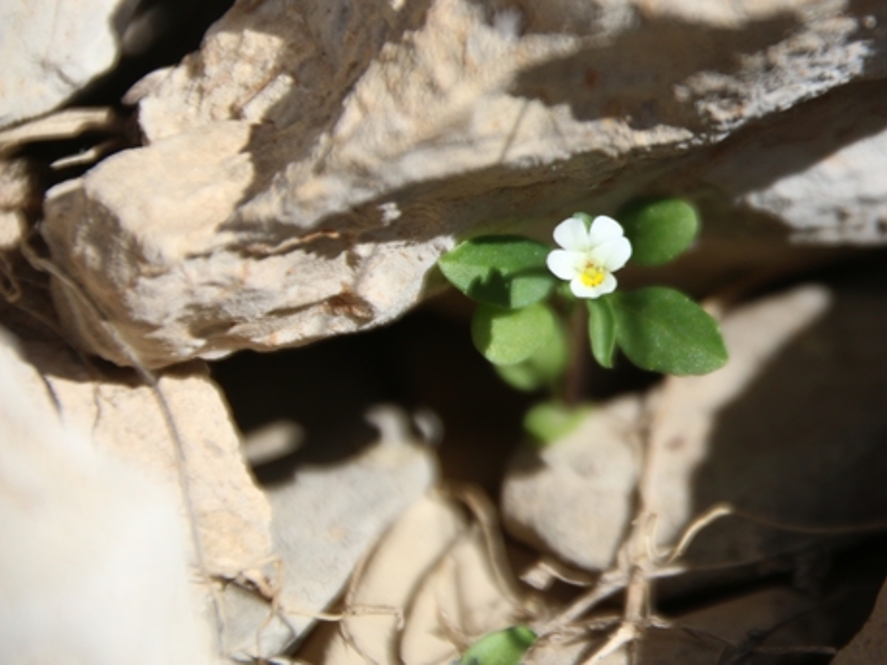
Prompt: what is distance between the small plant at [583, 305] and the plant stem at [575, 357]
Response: Around 1.4cm

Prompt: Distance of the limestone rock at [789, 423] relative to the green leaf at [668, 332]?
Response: Around 2.7cm

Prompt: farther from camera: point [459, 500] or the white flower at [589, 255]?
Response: Point [459, 500]

